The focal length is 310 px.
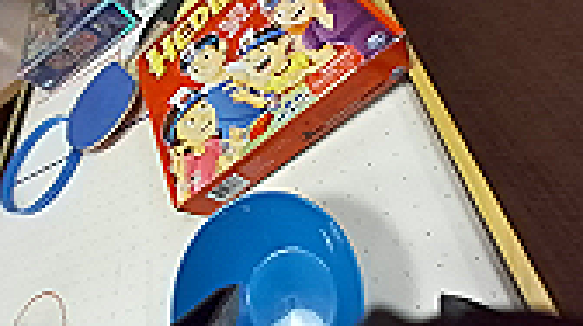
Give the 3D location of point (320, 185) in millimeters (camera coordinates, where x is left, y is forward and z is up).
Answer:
(-30, 310, -22)

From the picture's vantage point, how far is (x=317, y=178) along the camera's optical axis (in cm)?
31.5

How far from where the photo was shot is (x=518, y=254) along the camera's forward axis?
20.5 cm

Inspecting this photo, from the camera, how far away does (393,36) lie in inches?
10.33

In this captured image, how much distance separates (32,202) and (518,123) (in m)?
1.244

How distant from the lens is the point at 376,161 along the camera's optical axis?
29.3cm

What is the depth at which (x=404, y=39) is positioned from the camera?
0.263 m

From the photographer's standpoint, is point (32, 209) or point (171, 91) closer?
point (171, 91)

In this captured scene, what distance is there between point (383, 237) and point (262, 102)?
169 mm

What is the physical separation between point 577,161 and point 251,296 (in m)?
1.008

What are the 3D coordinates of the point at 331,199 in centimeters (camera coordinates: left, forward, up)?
(-3.9, 29.9, -3.5)

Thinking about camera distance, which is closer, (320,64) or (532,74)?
(320,64)

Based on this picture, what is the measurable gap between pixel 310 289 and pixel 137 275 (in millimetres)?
226

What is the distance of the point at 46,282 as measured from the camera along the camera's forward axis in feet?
1.469

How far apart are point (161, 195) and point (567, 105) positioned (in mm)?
1132

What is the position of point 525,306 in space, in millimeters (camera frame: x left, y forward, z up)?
(-152, 202, -93)

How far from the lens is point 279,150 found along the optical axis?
31.3 cm

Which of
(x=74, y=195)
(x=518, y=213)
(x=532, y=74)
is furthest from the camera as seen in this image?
(x=532, y=74)

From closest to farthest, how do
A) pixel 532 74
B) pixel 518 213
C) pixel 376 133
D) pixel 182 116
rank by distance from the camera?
pixel 376 133
pixel 182 116
pixel 518 213
pixel 532 74

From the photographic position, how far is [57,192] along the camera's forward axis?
52.2cm

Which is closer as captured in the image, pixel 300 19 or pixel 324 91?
pixel 324 91

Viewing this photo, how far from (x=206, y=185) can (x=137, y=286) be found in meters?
0.167

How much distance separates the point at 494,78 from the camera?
1056 mm
